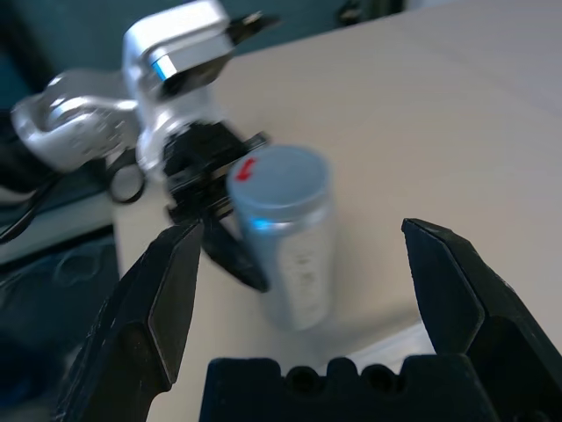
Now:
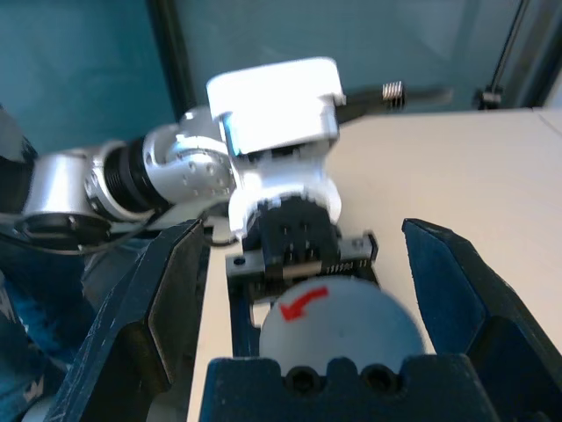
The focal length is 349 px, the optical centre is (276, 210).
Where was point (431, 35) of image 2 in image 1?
out of view
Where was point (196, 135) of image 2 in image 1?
[74, 96]
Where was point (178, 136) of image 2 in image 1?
[53, 101]
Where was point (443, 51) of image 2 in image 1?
out of view
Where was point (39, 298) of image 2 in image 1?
out of view
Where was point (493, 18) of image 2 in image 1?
out of view
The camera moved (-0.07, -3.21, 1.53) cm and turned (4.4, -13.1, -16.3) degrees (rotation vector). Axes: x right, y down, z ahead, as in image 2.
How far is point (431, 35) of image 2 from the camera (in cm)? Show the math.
Same point in image 1: out of view, so can't triangulate
Depth by eye ≈ 123.3 cm
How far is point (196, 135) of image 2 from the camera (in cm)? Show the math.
Same point in image 1: (74, 96)
Lens distortion: small
With the camera's turn undone = (74, 96) rotated by (-4.4, 13.1, 16.3) degrees = (203, 97)
Shift in y = 97 − 135 = -38 px
Pixels from centre = 97 − 210 = -113 px
Depth = (focal length × move down − pixels from centre × move ahead) ÷ shift = (349 × (-3.21) − (-113) × 1.53) ÷ (-38) = (-1120.29 − (-172.89)) ÷ (-38) = -947.4 ÷ (-38) = 24.9 cm
